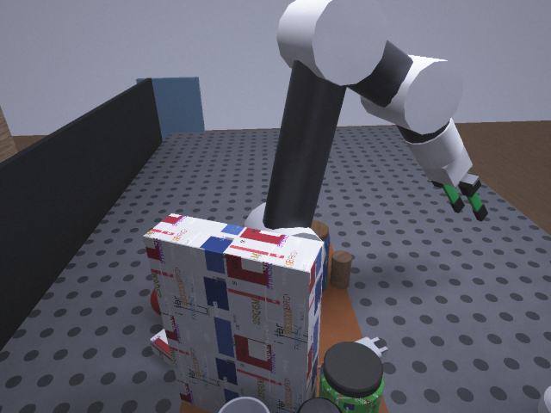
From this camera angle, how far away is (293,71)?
46.0cm

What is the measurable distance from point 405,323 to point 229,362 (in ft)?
1.222

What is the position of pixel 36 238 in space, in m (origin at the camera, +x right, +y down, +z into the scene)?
(-0.538, 0.073, 0.818)

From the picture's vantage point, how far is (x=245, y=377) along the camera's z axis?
460mm

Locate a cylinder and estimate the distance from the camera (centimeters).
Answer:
(340,269), 73.4 centimeters

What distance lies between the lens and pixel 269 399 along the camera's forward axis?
0.464 m

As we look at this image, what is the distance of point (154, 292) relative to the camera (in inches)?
26.92

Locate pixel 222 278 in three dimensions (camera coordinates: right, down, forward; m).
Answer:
(-0.057, 0.078, 0.392)

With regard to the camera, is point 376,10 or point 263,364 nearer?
point 376,10

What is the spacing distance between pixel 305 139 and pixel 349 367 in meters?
0.284

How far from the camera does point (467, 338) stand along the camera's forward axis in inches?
25.29

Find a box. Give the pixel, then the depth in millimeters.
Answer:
(238, 311), 408 millimeters

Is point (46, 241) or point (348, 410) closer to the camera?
point (348, 410)

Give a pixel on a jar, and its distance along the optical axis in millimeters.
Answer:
(352, 378), 418 millimeters

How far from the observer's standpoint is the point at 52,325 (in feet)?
2.265

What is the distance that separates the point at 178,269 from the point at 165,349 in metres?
0.257

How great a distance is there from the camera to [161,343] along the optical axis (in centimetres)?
60.8

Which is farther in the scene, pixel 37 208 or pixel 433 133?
pixel 37 208

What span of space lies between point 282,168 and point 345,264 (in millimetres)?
317

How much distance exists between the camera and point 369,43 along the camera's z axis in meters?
0.419
